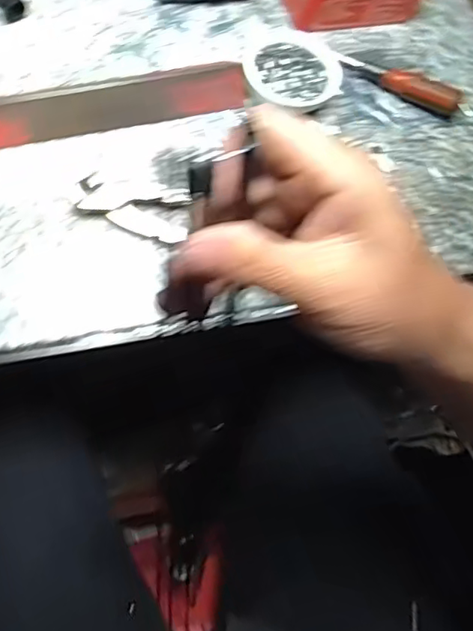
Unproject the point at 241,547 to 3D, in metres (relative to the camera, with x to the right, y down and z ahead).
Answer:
(-0.005, 0.179, 0.545)

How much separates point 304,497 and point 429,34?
0.42 metres

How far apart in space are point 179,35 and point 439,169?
23.8cm

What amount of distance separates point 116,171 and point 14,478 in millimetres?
281

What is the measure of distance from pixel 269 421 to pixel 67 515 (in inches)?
7.45

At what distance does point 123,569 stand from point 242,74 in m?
0.41

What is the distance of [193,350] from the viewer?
0.55 m

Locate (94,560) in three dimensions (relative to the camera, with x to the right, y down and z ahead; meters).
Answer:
(-0.123, 0.188, 0.509)

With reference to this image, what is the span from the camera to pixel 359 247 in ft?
0.68

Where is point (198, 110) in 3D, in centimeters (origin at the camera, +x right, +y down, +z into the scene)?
(-2.9, -16.3, 41.6)

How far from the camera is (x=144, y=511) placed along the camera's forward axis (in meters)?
0.53

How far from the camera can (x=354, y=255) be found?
0.21 meters

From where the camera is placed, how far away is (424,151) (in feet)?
1.52

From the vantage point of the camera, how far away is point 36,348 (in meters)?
0.35

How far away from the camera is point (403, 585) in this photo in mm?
514

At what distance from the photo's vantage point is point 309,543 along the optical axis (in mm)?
538

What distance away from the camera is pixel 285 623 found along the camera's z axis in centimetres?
53.2
